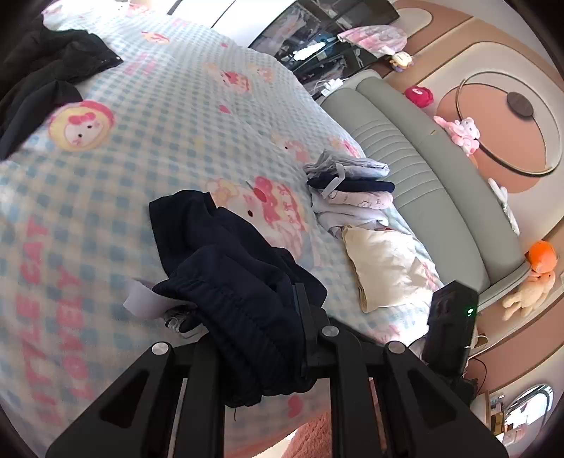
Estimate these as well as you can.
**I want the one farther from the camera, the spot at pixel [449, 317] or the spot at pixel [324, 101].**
The spot at pixel [324, 101].

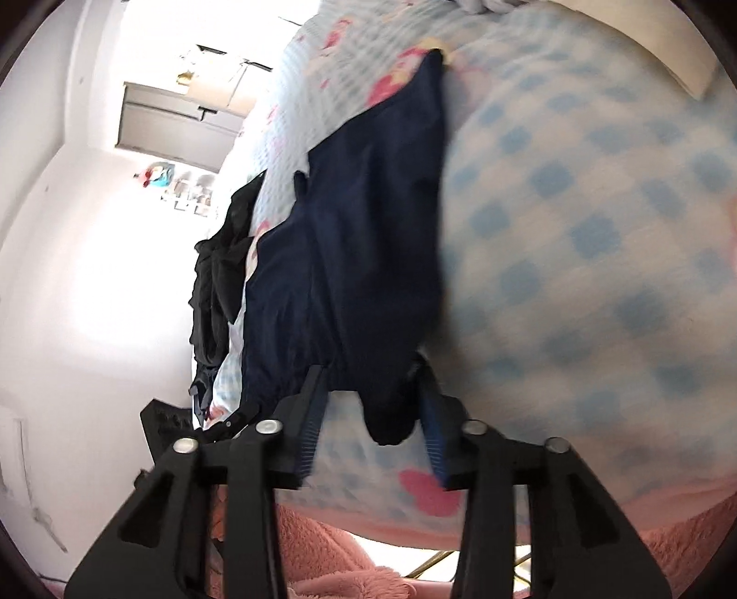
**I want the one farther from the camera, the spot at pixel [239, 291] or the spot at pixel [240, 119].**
The spot at pixel [240, 119].

